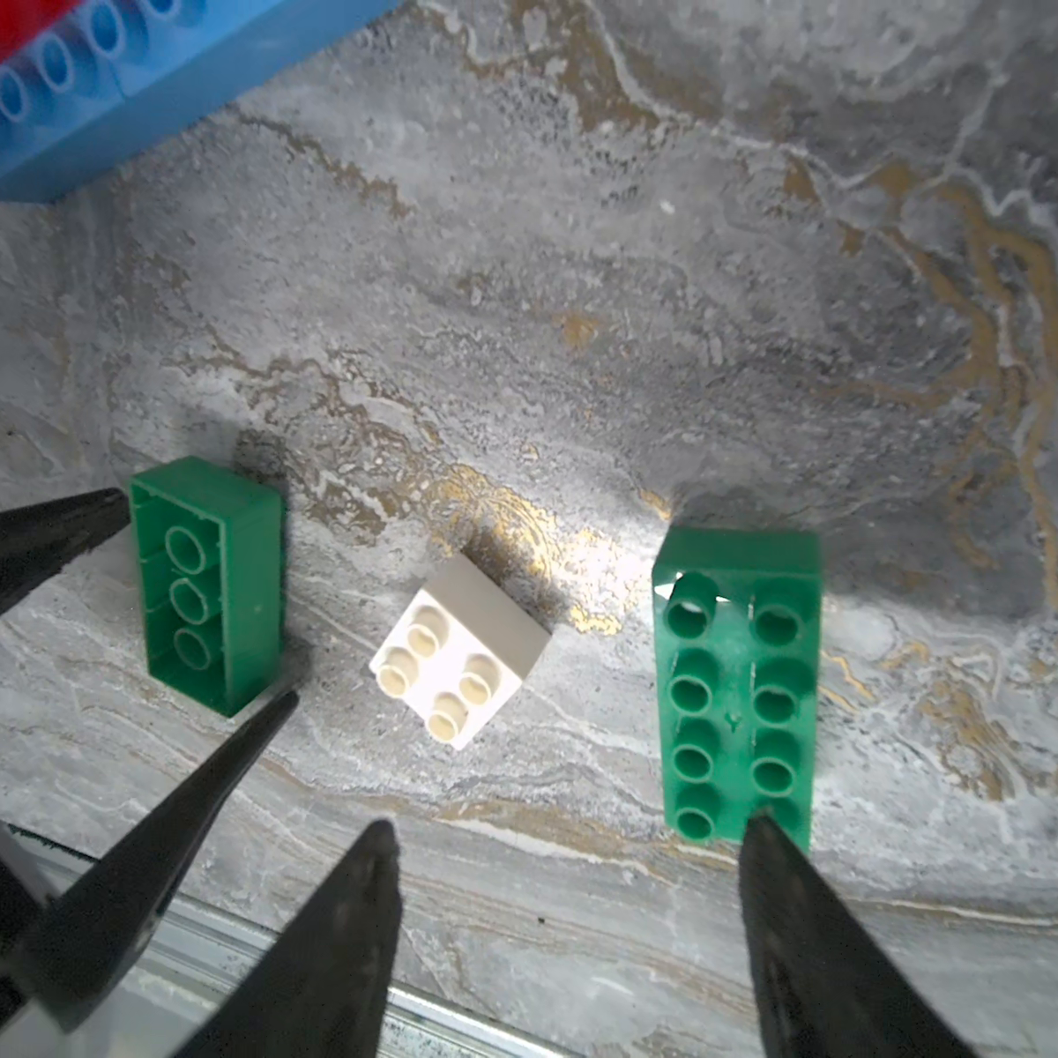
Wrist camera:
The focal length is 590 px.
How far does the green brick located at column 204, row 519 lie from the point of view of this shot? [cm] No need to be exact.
About 16 cm
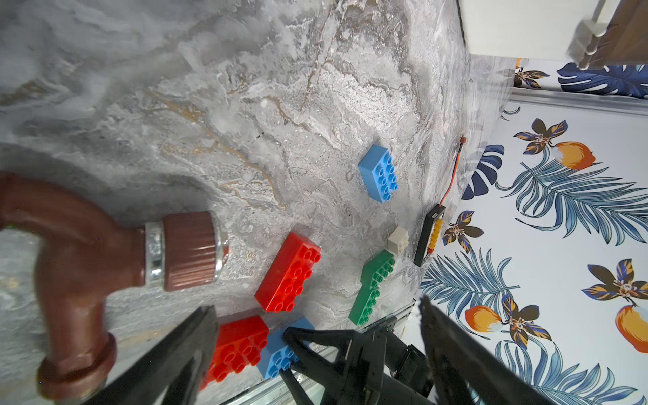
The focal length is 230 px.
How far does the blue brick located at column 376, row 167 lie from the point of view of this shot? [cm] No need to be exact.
About 24 cm
